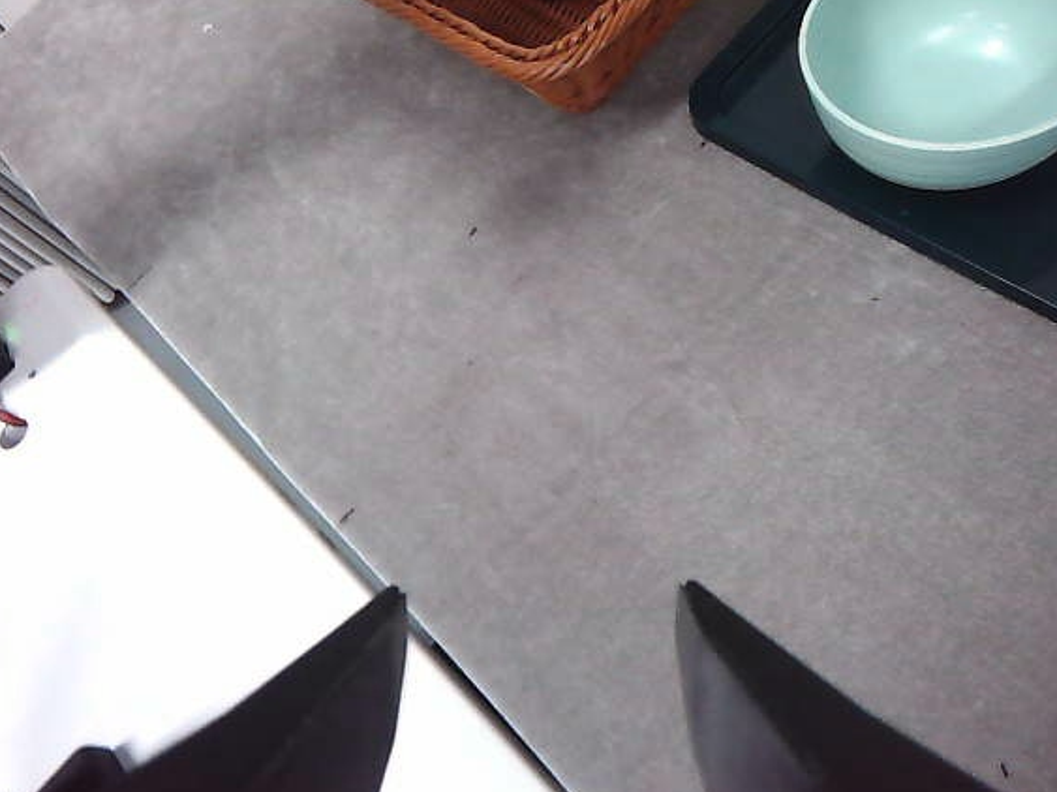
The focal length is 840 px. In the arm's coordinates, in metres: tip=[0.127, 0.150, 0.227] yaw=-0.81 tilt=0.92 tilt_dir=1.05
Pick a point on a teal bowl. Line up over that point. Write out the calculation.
Teal bowl: pixel (954, 74)
Where the gripper would land: (743, 765)
Offset right in the image ≈ 0.127 m
Offset up in the image ≈ 0.287 m
Image right, in the arm's axes = (cos(yaw), sin(yaw)) = (cos(-0.81), sin(-0.81)) = (0.689, -0.724)
Image up, in the arm's axes = (-sin(yaw), cos(yaw)) = (0.724, 0.689)
Move = offset right × image right + offset up × image up = 0.127 × (0.689, -0.724) + 0.287 × (0.724, 0.689) = (0.295, 0.106) m
New position = tip + move = (0.127, 0.150) + (0.295, 0.106) = (0.422, 0.256) m
Distance to move = √(0.295² + 0.106²) = 0.313 m
Already lined up (within 0.02 m)? 0.313 ≥ 0.02, so no
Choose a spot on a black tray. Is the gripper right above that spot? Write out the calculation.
Black tray: pixel (1037, 235)
Where the gripper would land: (743, 765)
Offset right in the image ≈ 0.138 m
Offset up in the image ≈ 0.193 m
Image right, in the arm's axes = (cos(yaw), sin(yaw)) = (cos(-0.81), sin(-0.81)) = (0.689, -0.724)
Image up, in the arm's axes = (-sin(yaw), cos(yaw)) = (0.724, 0.689)
Move = offset right × image right + offset up × image up = 0.138 × (0.689, -0.724) + 0.193 × (0.724, 0.689) = (0.235, 0.033) m
New position = tip + move = (0.127, 0.150) + (0.235, 0.033) = (0.362, 0.183) m
Distance to move = √(0.235² + 0.033²) = 0.237 m
Lined up (within 0.02 m)? 0.237 ≥ 0.02, so no
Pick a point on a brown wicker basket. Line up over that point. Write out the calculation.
Brown wicker basket: pixel (569, 47)
Where the gripper would land: (743, 765)
Offset right in the image ≈ -0.035 m
Offset up in the image ≈ 0.296 m
Image right, in the arm's axes = (cos(yaw), sin(yaw)) = (cos(-0.81), sin(-0.81)) = (0.689, -0.724)
Image up, in the arm's axes = (-sin(yaw), cos(yaw)) = (0.724, 0.689)
Move = offset right × image right + offset up × image up = -0.035 × (0.689, -0.724) + 0.296 × (0.724, 0.689) = (0.190, 0.229) m
New position = tip + move = (0.127, 0.150) + (0.190, 0.229) = (0.317, 0.379) m
Distance to move = √(0.190² + 0.229²) = 0.298 m
Already lined up (within 0.02 m)? 0.298 ≥ 0.02, so no
